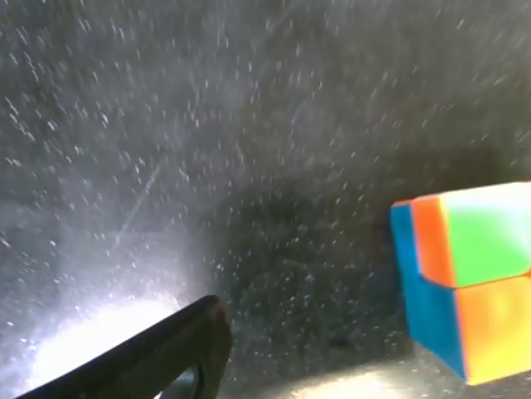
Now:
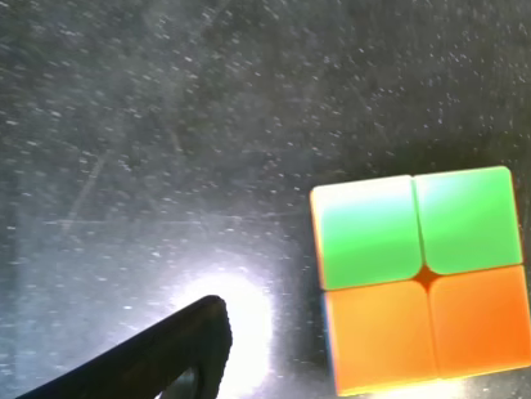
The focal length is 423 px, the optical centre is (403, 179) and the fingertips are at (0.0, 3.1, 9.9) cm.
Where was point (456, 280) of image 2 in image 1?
out of view
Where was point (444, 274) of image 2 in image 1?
out of view
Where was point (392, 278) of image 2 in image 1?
[508, 274]
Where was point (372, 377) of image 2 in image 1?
[497, 366]
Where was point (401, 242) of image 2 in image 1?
[518, 242]
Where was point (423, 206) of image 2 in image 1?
out of view
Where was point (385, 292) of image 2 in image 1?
[502, 288]
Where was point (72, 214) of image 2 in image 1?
[125, 226]
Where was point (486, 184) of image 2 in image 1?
out of view
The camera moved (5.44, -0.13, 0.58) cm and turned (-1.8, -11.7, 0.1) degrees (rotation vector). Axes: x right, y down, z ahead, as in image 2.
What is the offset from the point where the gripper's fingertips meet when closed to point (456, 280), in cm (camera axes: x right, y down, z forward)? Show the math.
Same point in image 1: out of view, so can't triangulate
Estimated depth: about 10.2 cm
Right of the camera = (x - centre x) * depth / focal length = (456 - 403) * 10.2 / 423 = 1.3 cm
Down from the camera = (y - centre y) * depth / focal length = (280 - 179) * 10.2 / 423 = 2.4 cm
Offset = (right, down, depth) - fingertips = (1.3, 2.4, 10.2) - (0.0, 3.1, 9.9) = (1.3, -0.7, 0.3) cm
Would closing now pinch that exact spot? maybe
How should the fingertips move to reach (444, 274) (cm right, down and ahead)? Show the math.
Same point in image 1: out of view, so can't triangulate
Estimated depth: about 10.2 cm
Right of the camera = (x - centre x) * depth / focal length = (444 - 403) * 10.2 / 423 = 1.0 cm
Down from the camera = (y - centre y) * depth / focal length = (274 - 179) * 10.2 / 423 = 2.3 cm
Offset = (right, down, depth) - fingertips = (1.0, 2.3, 10.2) - (0.0, 3.1, 9.9) = (1.0, -0.8, 0.3) cm
Would closing now pinch that exact spot? maybe
